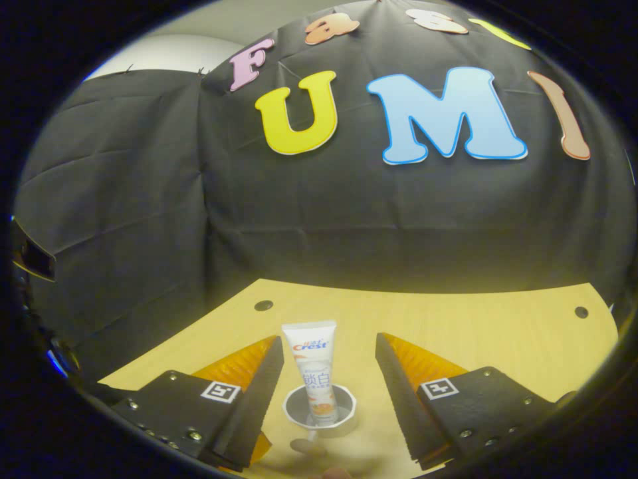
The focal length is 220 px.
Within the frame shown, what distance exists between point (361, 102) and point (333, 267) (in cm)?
56.9

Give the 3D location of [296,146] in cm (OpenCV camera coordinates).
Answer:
(-7.4, -32.8, 60.8)

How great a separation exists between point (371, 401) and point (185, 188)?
1.016m

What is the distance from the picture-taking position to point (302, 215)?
0.669 meters

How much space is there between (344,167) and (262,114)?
39.8 cm

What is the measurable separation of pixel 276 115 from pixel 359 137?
1.029 ft

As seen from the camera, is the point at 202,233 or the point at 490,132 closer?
the point at 490,132

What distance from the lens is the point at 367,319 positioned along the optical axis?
43.3cm

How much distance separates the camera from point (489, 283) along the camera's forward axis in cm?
41.1

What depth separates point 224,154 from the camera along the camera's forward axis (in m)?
0.758

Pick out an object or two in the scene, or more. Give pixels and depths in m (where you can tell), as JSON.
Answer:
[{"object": "toothpaste tube", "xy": [315, 365]}, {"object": "desktop", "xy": [264, 306], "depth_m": 0.538}, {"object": "cup", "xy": [343, 419]}]

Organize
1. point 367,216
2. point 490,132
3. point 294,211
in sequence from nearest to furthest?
point 490,132
point 367,216
point 294,211

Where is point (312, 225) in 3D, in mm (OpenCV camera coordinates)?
(-20, -50, 660)

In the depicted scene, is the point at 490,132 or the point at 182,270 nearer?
the point at 490,132

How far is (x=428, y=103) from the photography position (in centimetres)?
36.9

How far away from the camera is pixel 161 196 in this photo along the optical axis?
69.4 cm

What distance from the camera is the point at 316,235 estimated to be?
2.178ft

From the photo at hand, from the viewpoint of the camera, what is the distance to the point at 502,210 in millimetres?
351
